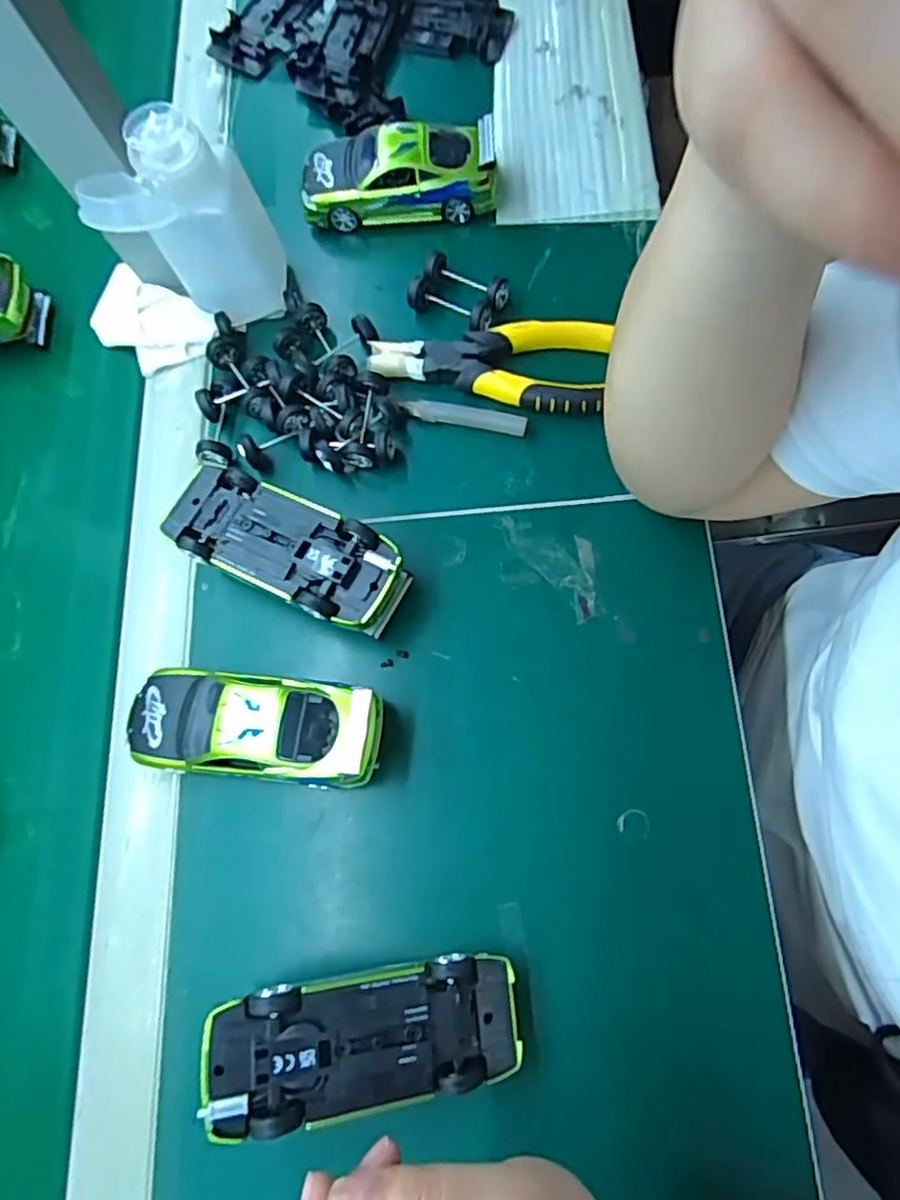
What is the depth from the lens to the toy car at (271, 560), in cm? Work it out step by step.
Opposite edges: (180, 495), (402, 600)
Actual size across the line of sight ≈ 13.5 cm
Size in pixels = √((402 − 180)² + (600 − 495)²) = 246 px
Focal length ≈ 660 px
Distance from the camera = focal length × actual size / size in pixels = 660 × 13.5 / 246 = 36.2 cm
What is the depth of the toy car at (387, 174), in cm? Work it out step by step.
Opposite edges: (302, 184), (497, 167)
Actual size across the line of sight ≈ 13.0 cm
Size in pixels = √((497 − 302)² + (184 − 167)²) = 196 px
Distance from the camera = focal length × actual size / size in pixels = 660 × 13.0 / 196 = 43.8 cm
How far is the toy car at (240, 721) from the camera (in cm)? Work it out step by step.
Opposite edges: (129, 715), (381, 741)
Actual size across the line of sight ≈ 13.0 cm
Size in pixels = √((381 − 129)² + (741 − 715)²) = 253 px
Distance from the camera = focal length × actual size / size in pixels = 660 × 13.0 / 253 = 33.9 cm
